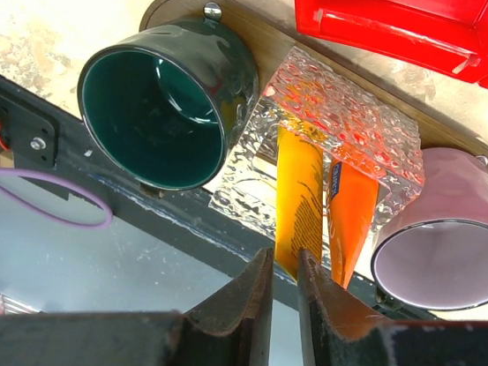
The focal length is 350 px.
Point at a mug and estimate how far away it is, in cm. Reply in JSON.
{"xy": [168, 95], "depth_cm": 26.3}
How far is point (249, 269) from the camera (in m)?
0.11
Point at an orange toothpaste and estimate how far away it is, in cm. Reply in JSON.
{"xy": [352, 190], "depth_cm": 18.3}
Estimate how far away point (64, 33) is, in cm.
28.9
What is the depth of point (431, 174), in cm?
22.6
